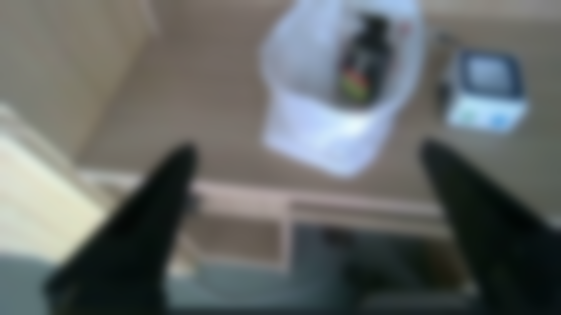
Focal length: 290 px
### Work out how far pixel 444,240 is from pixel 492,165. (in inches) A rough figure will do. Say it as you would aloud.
Twenty-three inches.

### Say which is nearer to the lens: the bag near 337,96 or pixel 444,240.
The bag near 337,96.

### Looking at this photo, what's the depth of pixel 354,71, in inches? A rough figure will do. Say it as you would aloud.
Seventeen inches.

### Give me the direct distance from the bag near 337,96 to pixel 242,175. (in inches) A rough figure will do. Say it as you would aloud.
Eight inches.

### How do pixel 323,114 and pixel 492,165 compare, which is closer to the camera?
Pixel 323,114.

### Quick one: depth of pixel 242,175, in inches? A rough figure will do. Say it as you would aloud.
Sixteen inches.

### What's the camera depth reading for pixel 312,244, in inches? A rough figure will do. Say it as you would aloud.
Forty-one inches.

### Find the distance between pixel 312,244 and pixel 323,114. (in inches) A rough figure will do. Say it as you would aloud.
Thirty-one inches.

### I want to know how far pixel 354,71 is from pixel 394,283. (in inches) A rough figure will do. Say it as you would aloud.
Thirty-one inches.

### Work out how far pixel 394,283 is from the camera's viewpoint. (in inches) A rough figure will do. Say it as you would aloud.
Thirty-eight inches.

